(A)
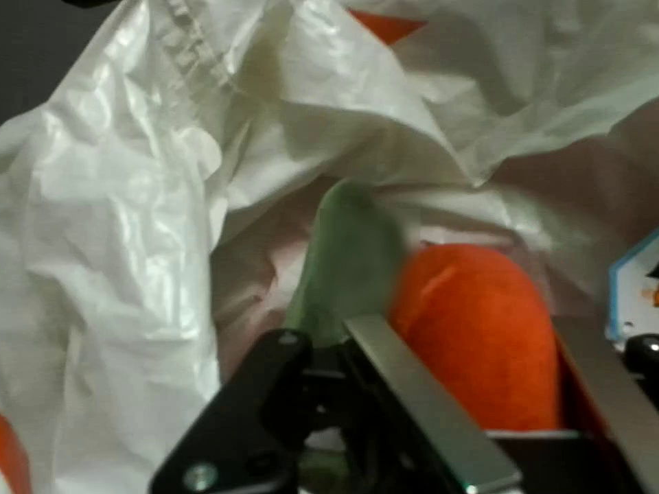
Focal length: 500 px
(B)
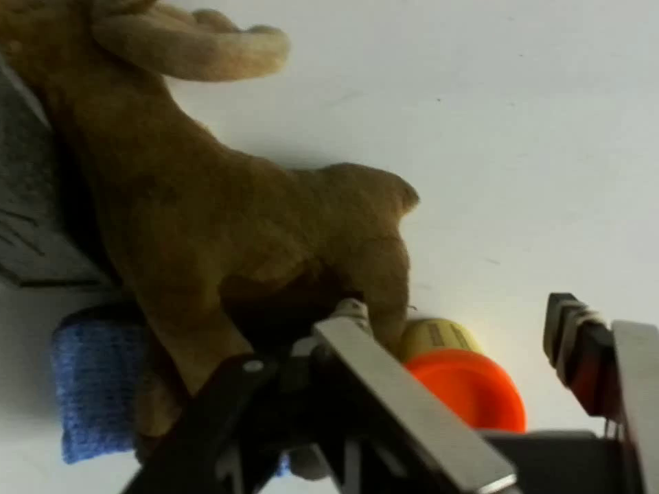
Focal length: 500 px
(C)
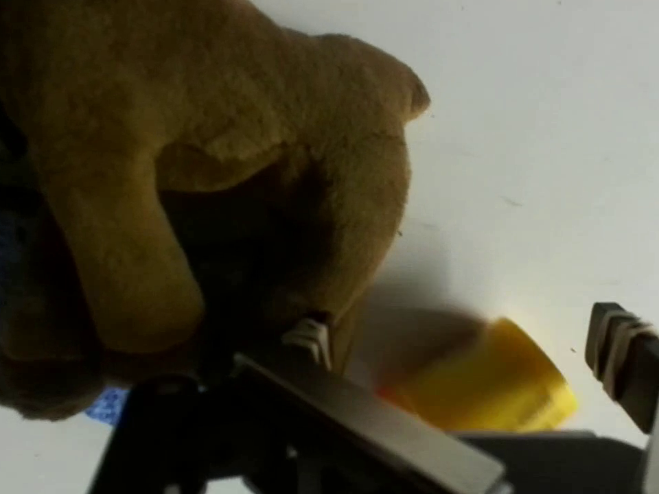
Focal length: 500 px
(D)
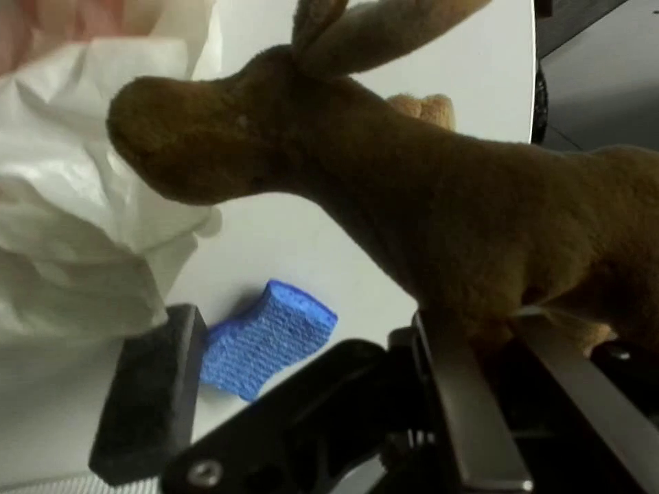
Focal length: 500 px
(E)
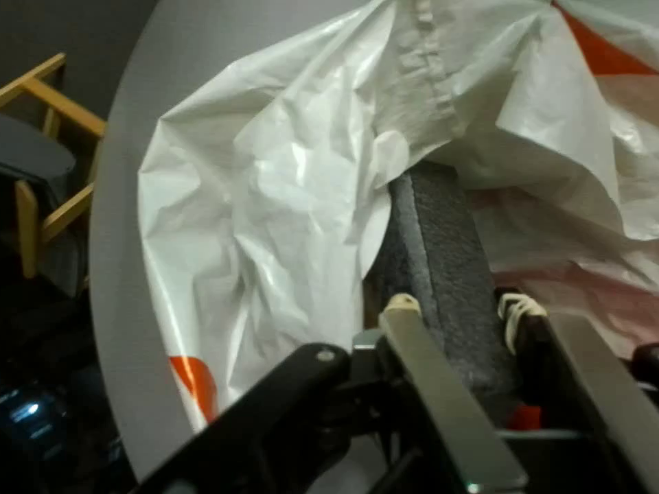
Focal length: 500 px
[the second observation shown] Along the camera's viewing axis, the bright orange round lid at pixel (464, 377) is 17.8 cm out.
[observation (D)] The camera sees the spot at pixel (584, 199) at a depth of 11.7 cm.
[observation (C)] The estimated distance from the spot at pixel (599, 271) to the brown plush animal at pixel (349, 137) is 11.2 cm.
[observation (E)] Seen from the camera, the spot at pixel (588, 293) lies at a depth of 22.4 cm.
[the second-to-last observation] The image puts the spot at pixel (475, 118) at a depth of 33.5 cm.
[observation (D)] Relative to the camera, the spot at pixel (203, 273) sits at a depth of 38.1 cm.
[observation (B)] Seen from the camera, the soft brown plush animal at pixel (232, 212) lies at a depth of 16.8 cm.
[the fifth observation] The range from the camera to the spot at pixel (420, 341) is 11.2 cm.
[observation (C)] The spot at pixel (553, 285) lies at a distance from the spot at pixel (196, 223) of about 12.6 cm.
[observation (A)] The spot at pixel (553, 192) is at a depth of 17.1 cm.
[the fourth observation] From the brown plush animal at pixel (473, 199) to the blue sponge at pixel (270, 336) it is 29.4 cm.
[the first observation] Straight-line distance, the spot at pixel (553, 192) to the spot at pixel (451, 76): 5.7 cm.
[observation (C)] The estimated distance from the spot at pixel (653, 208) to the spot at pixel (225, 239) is 14.8 cm.
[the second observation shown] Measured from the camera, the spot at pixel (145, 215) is 16.4 cm away.
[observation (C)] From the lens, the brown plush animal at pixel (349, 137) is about 12.7 cm away.
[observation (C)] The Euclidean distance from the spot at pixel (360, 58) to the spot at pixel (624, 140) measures 10.1 cm.
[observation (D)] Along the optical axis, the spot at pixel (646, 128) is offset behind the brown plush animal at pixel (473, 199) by 89.7 cm.
